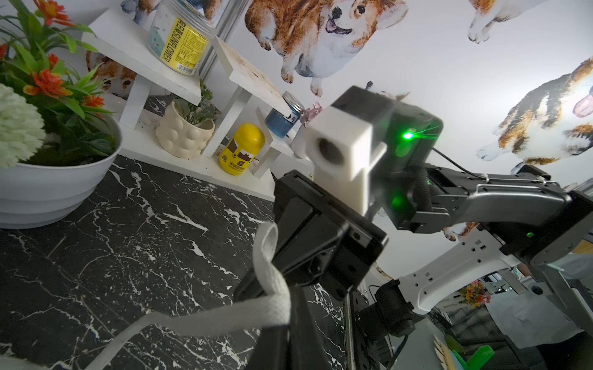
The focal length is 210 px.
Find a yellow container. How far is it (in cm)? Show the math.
Pixel: (246, 144)
Edge pixels: (226, 171), (257, 127)
Span in pixels = sqrt((257 - 226)**2 + (171 - 127)**2) = 54 px
True span ~ 13.0 cm
Depth = focal length * true span / span in pixels = 210 * 13.0 / 54 = 50.6 cm
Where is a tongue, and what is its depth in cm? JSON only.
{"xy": [330, 27], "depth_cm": 58.8}
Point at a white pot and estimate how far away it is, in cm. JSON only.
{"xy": [182, 139], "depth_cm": 41.8}
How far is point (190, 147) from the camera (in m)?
0.44
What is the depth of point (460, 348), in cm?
86.0
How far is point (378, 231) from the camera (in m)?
0.17
